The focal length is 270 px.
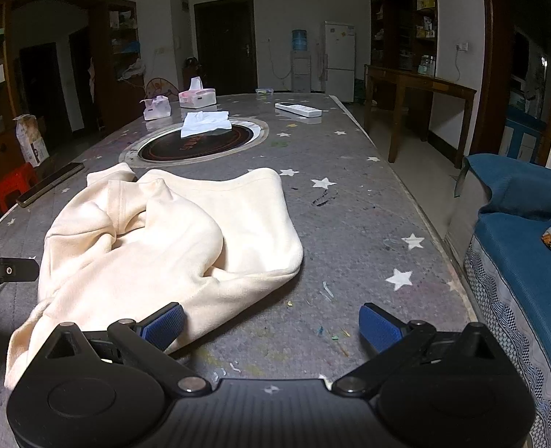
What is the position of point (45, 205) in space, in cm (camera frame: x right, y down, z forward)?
(-38.5, -3.8, 33.3)

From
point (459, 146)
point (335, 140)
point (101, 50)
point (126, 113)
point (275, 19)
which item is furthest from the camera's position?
point (275, 19)

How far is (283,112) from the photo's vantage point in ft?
2.200

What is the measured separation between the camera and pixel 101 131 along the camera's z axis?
3351mm

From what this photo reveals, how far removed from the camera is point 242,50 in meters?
3.992

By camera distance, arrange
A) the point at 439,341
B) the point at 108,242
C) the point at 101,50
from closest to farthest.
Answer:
the point at 439,341 < the point at 108,242 < the point at 101,50

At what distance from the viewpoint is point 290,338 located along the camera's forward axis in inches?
6.33

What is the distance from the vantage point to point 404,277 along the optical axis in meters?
0.199

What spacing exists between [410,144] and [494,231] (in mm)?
2069

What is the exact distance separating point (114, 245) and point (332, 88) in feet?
14.679

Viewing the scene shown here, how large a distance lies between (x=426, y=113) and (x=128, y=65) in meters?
3.994

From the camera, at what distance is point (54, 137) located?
126.28 inches

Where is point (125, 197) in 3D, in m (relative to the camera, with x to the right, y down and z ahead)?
(-0.156, -0.030, 0.251)

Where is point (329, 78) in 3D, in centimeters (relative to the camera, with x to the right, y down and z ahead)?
(87.8, -235.7, 386.3)

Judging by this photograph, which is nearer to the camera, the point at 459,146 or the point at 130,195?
the point at 130,195

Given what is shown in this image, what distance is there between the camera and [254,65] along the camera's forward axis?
4148mm

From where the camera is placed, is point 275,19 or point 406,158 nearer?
point 406,158

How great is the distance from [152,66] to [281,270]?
4.431 m

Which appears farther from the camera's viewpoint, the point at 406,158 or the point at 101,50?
the point at 101,50

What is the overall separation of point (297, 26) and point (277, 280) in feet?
16.125

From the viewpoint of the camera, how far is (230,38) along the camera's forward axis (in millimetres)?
3864

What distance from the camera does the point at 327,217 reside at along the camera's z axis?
0.268 meters

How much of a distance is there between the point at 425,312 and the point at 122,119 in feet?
13.547
